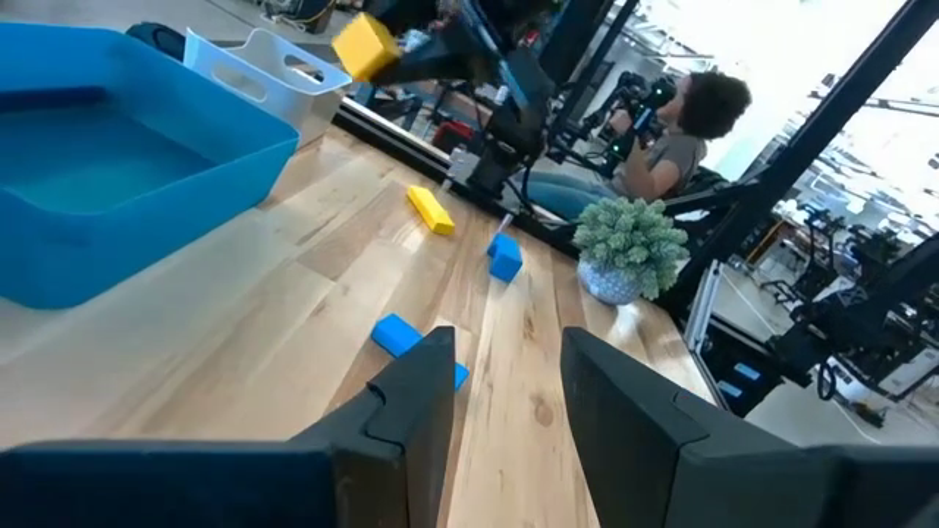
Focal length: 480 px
<question>Suppose the blue block at (396, 336) was the goal and the gripper had been traveling to the left as the camera sees it. Has it overshot or stopped short?</question>
<answer>Stopped short</answer>
<question>If you swept your gaze across the photo from one side edge to the other, which edge, left or right, should you start from to reach the teal bin at (144, 154) as late as possible?</question>
<answer>Right</answer>
